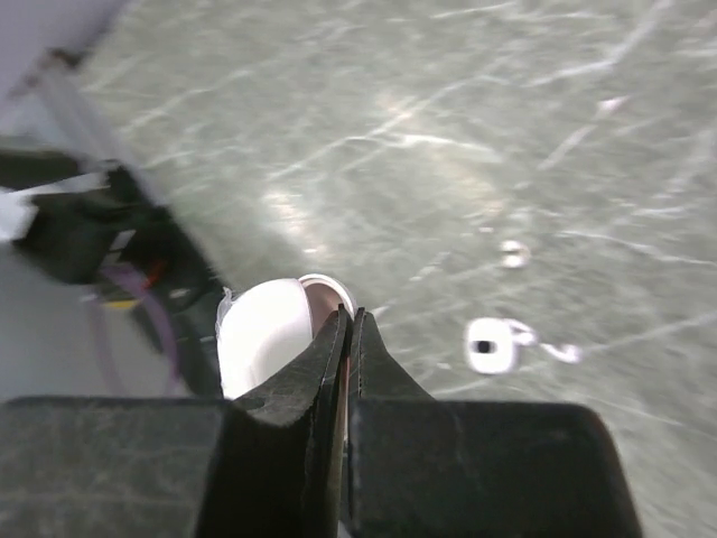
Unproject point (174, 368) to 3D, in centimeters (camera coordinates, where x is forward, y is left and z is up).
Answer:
(52.1, 22.9, -12.1)

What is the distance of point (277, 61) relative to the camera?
0.503 m

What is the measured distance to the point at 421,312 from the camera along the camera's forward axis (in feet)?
1.485

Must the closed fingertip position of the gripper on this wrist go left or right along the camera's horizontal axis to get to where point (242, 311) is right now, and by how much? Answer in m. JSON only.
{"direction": "left", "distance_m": 0.030}

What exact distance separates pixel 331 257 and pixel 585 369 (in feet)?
0.902

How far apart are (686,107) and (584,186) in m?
0.111

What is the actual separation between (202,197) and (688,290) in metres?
0.513

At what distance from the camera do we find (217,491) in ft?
0.108

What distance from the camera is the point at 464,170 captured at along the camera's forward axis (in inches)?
17.56

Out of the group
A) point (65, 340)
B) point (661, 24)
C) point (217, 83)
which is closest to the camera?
point (661, 24)

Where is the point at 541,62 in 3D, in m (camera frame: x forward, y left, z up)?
(0.430, -0.172, 0.201)

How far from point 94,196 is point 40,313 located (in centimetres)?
26.5

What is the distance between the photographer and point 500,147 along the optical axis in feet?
1.436

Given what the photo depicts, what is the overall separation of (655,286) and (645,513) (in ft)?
0.677

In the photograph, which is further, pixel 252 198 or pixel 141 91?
pixel 141 91

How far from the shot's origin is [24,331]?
1.902ft

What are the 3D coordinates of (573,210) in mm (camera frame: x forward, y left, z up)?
(419, -197, 54)

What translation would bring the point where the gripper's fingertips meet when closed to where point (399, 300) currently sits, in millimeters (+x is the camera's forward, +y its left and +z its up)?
(310, -39, -17)

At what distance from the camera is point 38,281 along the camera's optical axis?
1.908ft

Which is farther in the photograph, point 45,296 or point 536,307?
point 45,296

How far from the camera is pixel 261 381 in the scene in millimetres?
128

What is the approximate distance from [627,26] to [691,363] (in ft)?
1.040

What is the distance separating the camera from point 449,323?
0.445 meters

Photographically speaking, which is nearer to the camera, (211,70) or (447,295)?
(447,295)

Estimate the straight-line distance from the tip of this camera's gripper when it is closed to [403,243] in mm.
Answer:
316

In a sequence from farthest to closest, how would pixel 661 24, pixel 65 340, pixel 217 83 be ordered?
pixel 65 340, pixel 217 83, pixel 661 24

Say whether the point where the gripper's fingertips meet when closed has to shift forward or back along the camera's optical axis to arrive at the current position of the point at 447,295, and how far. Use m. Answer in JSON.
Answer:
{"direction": "forward", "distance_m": 0.297}
